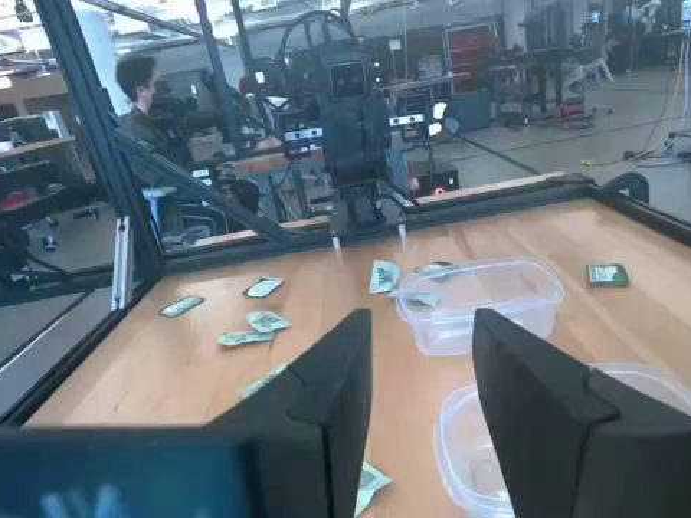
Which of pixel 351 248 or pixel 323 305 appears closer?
pixel 323 305

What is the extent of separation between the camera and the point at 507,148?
3.952 metres

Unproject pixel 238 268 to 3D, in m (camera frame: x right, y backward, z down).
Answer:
(-0.166, -0.752, 0.015)

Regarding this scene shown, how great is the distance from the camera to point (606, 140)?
11.839 ft

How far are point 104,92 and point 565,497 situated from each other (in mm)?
787

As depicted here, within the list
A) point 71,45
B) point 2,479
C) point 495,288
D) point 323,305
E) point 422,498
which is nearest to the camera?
point 2,479

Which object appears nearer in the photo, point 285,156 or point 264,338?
point 264,338

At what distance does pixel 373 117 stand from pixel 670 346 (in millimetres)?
398

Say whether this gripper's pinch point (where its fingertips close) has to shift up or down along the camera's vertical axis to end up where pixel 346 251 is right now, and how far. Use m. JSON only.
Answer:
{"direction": "up", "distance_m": 0.031}

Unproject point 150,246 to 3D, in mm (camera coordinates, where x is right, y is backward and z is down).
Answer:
(-308, -773, -20)

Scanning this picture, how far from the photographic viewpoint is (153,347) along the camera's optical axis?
557 millimetres

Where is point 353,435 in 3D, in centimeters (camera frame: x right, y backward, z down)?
(0.1, -7.3, 2.8)

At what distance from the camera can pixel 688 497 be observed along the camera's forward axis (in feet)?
0.140

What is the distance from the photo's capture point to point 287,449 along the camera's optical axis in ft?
0.133

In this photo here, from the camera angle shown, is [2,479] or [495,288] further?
[495,288]

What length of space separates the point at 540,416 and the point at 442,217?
698 millimetres

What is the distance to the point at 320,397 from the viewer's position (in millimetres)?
64

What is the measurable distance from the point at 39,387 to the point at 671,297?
0.645 metres

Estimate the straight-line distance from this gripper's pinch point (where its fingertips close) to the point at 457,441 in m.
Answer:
0.228

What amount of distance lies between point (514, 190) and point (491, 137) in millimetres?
3935

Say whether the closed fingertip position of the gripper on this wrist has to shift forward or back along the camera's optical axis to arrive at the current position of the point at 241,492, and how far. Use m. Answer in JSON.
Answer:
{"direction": "back", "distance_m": 0.071}

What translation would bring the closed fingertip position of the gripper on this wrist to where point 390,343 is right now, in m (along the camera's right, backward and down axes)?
(0.025, -0.348, 0.064)

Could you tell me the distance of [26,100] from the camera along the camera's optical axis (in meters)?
3.568

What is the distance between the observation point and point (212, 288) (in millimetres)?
693

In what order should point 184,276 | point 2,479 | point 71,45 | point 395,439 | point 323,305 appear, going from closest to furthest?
point 2,479 < point 395,439 < point 323,305 < point 71,45 < point 184,276

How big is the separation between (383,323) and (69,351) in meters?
0.383

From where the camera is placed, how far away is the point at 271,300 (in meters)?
0.611
